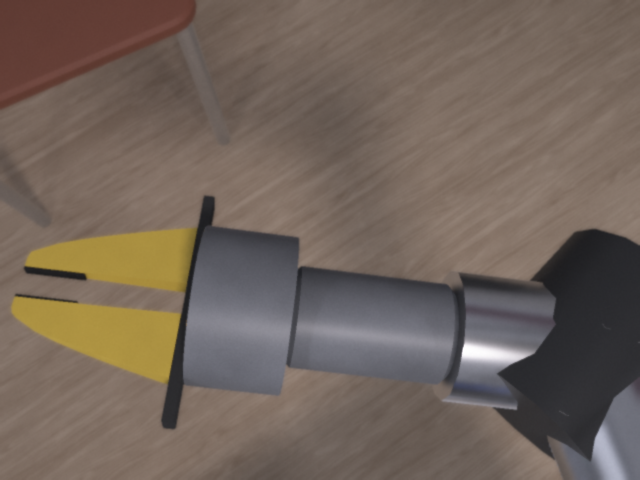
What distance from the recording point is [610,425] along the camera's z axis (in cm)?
30.2

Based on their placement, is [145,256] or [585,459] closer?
[585,459]

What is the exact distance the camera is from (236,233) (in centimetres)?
32.2

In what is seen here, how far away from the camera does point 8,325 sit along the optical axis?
4.219 ft

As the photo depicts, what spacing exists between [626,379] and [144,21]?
80.3 centimetres

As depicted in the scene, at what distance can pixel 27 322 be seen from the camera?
0.315 metres

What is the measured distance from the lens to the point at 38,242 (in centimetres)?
132.4

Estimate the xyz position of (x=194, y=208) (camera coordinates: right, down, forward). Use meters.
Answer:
(-0.244, -0.061, 1.341)

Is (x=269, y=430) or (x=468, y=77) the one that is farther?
(x=468, y=77)

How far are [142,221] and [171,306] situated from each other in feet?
0.582

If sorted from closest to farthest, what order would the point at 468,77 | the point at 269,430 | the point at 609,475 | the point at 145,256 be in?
the point at 609,475
the point at 145,256
the point at 269,430
the point at 468,77

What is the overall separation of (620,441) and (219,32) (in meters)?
1.292

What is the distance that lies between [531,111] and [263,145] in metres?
0.543

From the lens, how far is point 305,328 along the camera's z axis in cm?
31.2

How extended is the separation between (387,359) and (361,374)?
0.059 ft

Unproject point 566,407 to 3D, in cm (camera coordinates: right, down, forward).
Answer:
(10.7, 7.3, 30.1)

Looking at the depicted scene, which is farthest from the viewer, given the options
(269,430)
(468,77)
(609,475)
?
(468,77)

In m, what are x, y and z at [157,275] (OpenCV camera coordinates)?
(-0.078, 0.017, 0.332)

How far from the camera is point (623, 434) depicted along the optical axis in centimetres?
29.8

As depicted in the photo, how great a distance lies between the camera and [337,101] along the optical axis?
1.395 metres

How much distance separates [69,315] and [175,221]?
1031 mm

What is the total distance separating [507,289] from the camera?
0.326 meters

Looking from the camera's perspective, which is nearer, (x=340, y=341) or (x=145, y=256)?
(x=340, y=341)
